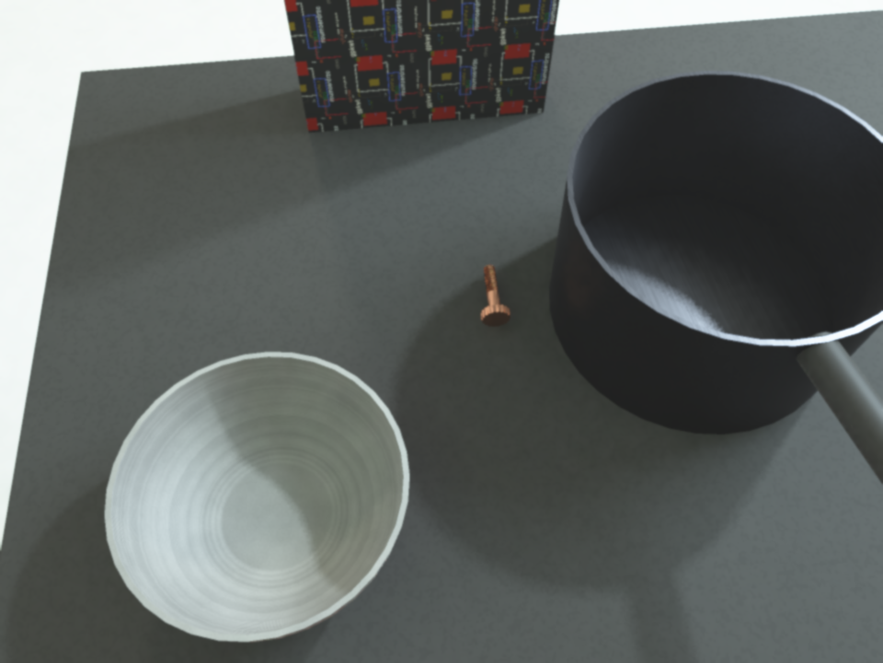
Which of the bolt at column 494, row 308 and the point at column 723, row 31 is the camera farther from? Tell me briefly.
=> the point at column 723, row 31
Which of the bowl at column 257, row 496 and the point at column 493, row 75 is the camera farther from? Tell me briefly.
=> the point at column 493, row 75
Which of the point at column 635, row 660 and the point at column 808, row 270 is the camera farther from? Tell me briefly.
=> the point at column 808, row 270
